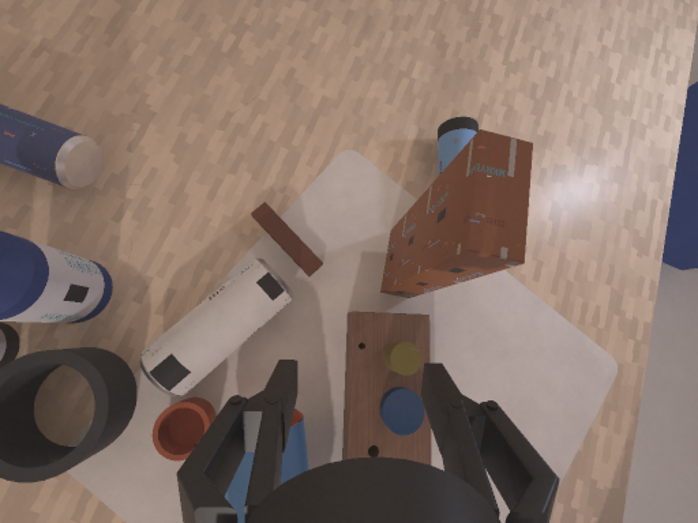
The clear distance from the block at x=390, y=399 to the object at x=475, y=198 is 0.019 m.
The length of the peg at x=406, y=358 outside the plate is 0.027 m.
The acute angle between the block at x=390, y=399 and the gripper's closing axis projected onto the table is 89°.
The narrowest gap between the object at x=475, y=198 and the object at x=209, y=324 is 0.092 m.
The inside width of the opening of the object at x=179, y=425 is 0.038 m.
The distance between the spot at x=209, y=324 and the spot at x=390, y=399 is 0.170 m.
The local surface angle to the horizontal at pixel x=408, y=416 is 0°.
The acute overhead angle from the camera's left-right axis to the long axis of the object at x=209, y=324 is 43°.
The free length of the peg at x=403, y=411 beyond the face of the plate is 0.012 m.
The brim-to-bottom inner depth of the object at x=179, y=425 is 0.022 m.
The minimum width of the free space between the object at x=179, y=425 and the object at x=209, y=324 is 0.005 m.
